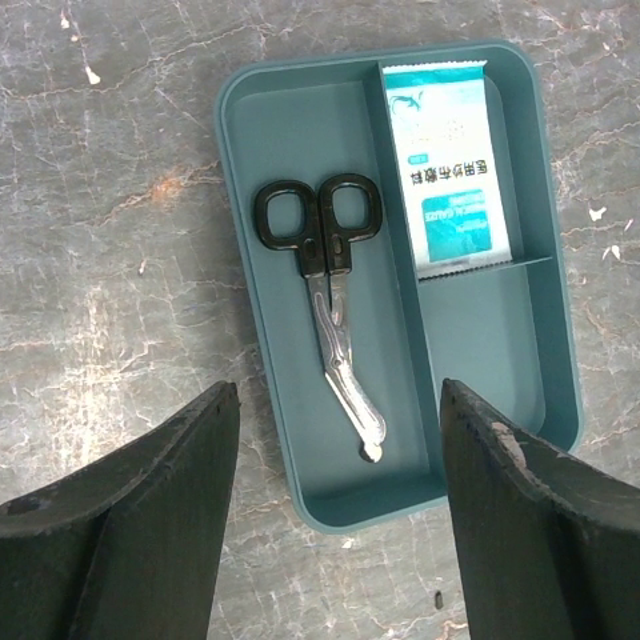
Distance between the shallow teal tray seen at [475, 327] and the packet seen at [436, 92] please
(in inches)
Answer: 4.8 in.
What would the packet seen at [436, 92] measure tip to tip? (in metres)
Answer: 0.101 m.
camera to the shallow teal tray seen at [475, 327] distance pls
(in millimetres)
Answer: 310 mm.
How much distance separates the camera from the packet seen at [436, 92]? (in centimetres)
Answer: 28.1 cm.
